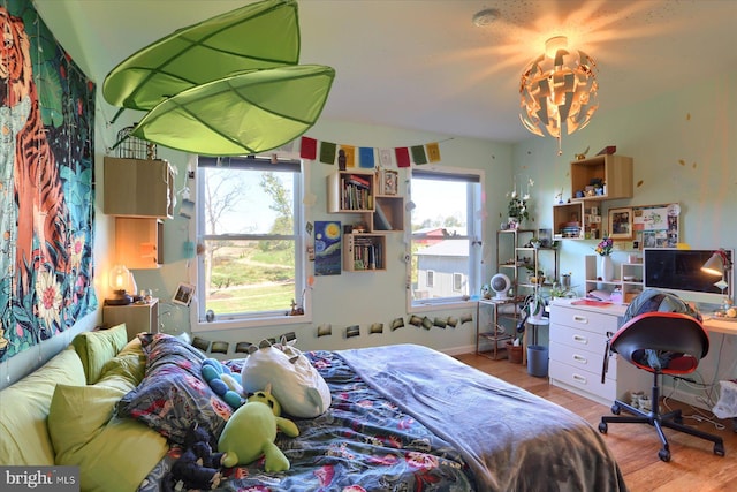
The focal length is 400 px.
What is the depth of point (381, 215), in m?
3.820
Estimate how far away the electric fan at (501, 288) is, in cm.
426.8
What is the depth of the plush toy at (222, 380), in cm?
173.4
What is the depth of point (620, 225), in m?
3.457
